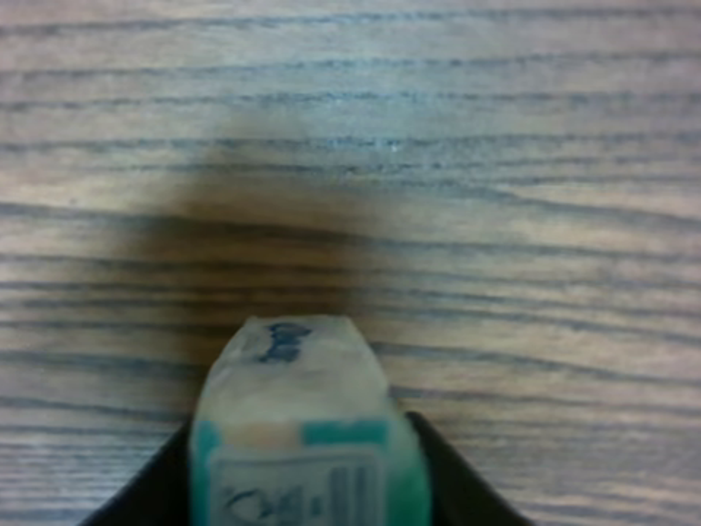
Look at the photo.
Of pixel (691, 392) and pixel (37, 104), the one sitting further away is pixel (691, 392).
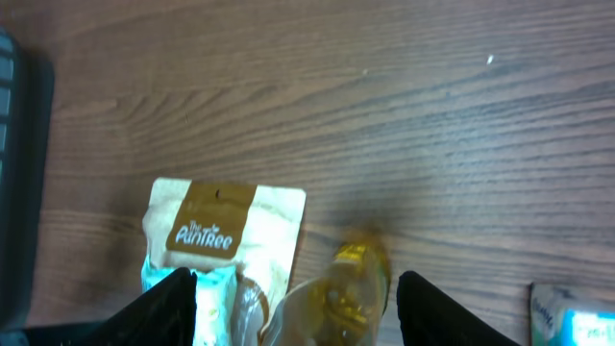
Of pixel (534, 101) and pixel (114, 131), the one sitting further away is pixel (114, 131).
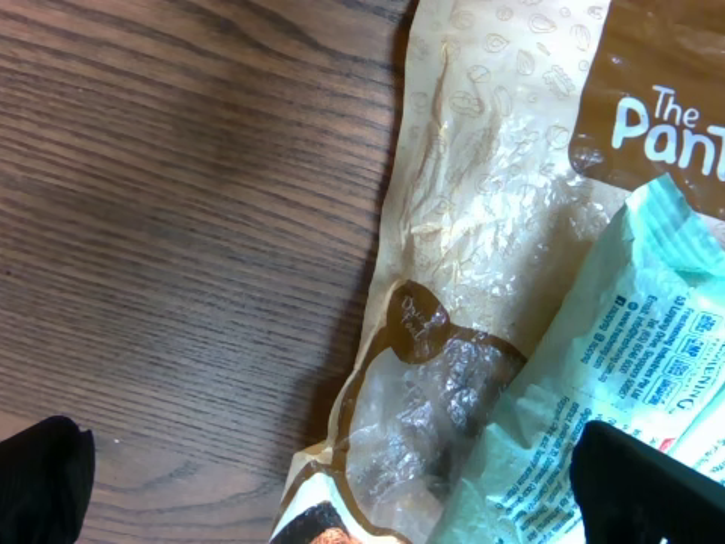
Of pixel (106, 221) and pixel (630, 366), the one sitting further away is pixel (106, 221).
